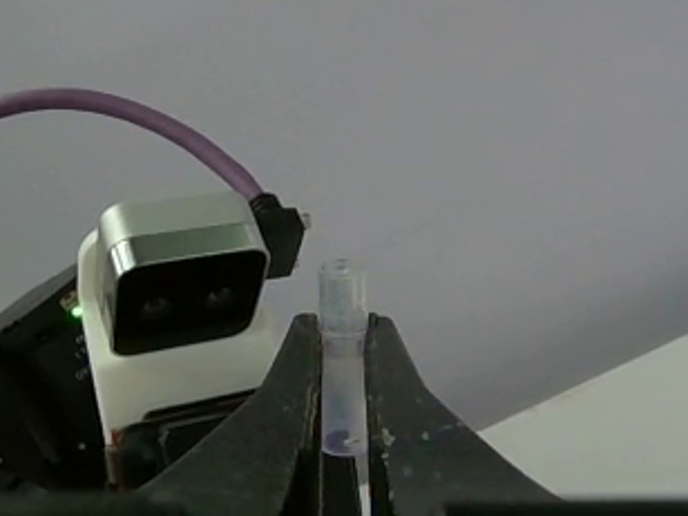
depth from camera for the spot at pixel x=461, y=1
Give it in centimeters. Number only.
65.5
depth from camera for the spot at pixel x=400, y=260
Give it in centimeters. Number only.
73.0
depth from camera for the spot at pixel x=438, y=23
Give it in centimeters. Number only.
65.9
